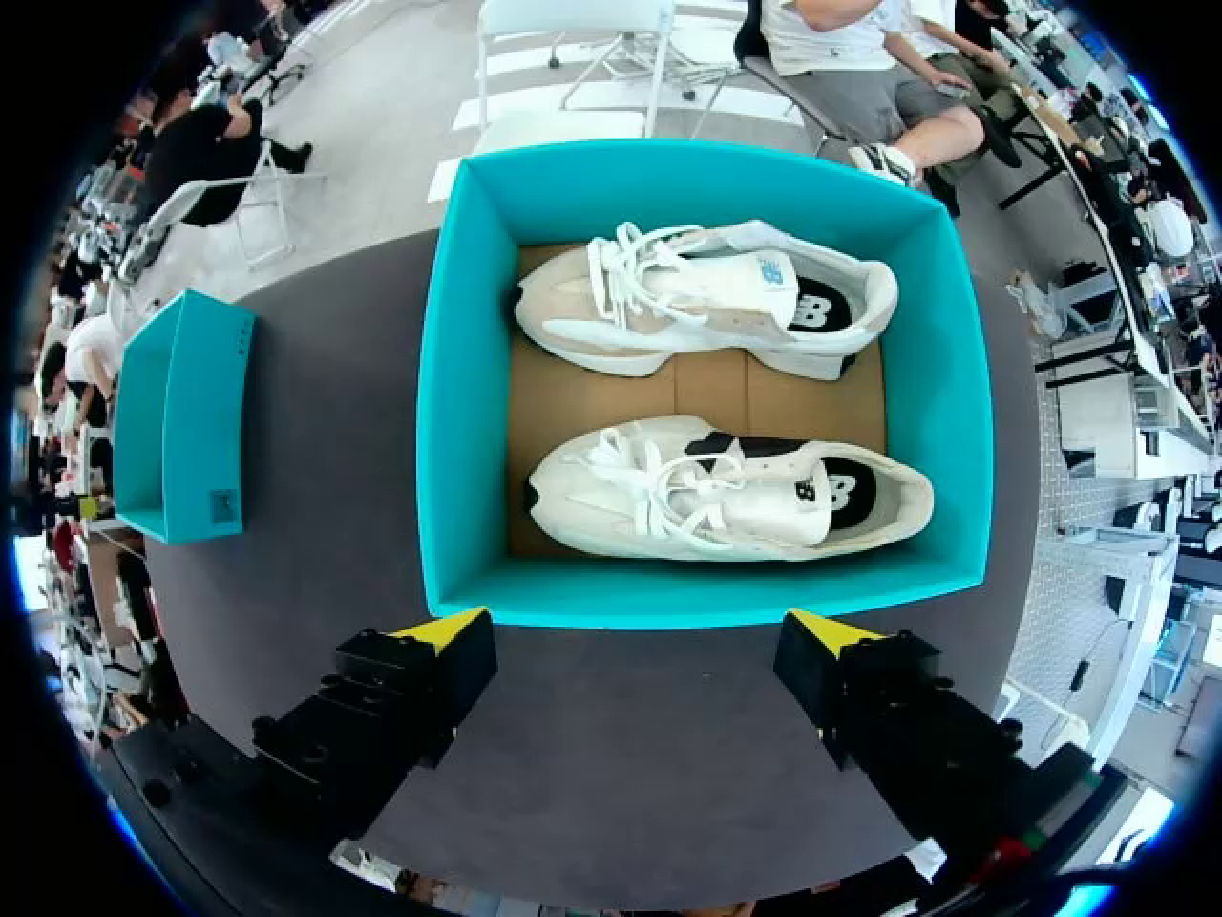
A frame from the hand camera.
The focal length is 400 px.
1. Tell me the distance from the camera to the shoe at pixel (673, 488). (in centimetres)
24.6
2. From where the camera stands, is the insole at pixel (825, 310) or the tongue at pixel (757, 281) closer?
tongue
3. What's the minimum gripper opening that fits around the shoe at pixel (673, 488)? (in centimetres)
8.4
